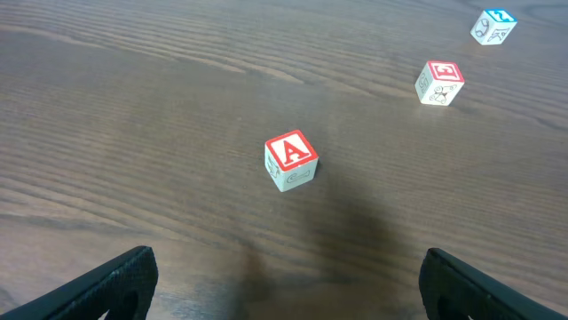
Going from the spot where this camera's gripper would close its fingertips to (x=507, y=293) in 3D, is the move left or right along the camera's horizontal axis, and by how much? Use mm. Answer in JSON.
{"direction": "right", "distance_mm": 51}

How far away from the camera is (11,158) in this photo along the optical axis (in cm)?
22.6

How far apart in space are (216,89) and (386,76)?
0.596 ft

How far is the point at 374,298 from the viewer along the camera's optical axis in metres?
0.185

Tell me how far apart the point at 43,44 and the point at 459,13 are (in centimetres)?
52.1

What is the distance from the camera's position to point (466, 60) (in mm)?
339

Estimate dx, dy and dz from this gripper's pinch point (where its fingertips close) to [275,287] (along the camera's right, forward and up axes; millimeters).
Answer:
(-6, 90, -48)

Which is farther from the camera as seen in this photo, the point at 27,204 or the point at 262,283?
the point at 27,204

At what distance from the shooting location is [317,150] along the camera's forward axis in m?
0.249

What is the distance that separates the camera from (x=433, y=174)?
0.797 ft

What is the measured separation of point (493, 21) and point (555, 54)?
0.097 metres

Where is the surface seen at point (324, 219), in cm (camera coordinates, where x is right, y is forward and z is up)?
(2.9, 21.4, -4.3)

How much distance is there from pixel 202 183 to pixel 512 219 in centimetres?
24.4

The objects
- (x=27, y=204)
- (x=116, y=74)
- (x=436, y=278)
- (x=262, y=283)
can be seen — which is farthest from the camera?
(x=116, y=74)

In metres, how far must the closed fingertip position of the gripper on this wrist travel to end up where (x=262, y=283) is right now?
0.103

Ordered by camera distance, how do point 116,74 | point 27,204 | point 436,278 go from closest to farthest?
1. point 436,278
2. point 27,204
3. point 116,74

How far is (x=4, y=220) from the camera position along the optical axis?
0.654ft

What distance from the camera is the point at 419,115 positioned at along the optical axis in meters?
0.282

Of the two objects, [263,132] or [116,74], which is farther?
[116,74]

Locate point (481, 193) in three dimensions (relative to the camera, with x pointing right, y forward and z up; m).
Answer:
(0.161, 0.235, -0.027)

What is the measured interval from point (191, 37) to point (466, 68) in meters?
0.318

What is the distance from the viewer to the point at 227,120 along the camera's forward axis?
26.2 centimetres

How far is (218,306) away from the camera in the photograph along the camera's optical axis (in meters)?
0.178

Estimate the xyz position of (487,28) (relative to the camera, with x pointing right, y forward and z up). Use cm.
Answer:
(24.6, 34.7, 16.1)

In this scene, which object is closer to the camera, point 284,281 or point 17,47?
point 284,281

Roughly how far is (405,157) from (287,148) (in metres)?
0.111

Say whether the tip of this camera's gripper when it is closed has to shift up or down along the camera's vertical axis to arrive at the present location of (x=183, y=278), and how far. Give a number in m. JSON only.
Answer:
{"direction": "down", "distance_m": 0.043}
